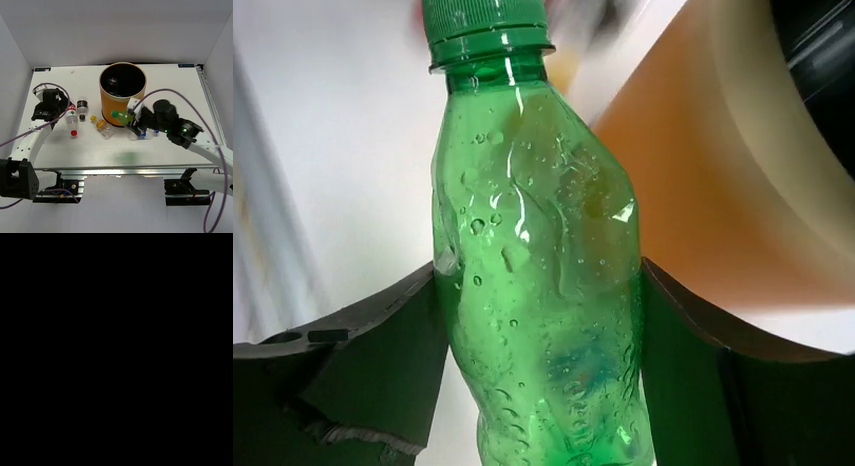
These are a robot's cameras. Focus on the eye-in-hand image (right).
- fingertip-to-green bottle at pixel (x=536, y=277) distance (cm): 5.0
